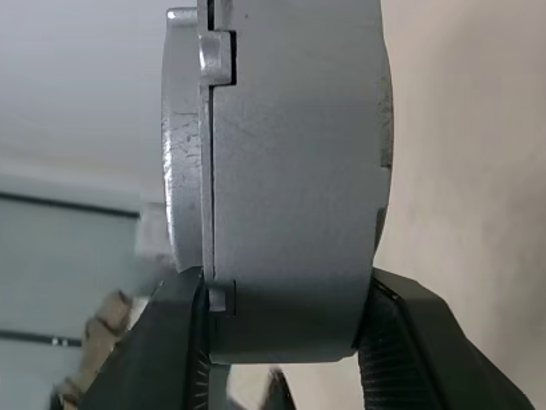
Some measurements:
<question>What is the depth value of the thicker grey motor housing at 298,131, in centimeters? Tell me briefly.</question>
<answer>The distance between the lens and the thicker grey motor housing at 298,131 is 7.8 centimeters.</answer>
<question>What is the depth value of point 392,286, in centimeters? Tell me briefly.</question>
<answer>The distance between the lens and point 392,286 is 8.3 centimeters.</answer>
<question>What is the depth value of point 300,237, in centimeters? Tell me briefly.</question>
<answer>The distance between the lens and point 300,237 is 8.0 centimeters.</answer>
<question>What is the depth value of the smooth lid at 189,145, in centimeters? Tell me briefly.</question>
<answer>The distance between the lens and the smooth lid at 189,145 is 9.2 centimeters.</answer>
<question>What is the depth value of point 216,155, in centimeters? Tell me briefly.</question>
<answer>The distance between the lens and point 216,155 is 7.7 centimeters.</answer>
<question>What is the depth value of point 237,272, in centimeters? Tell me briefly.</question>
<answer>The distance between the lens and point 237,272 is 8.1 centimeters.</answer>
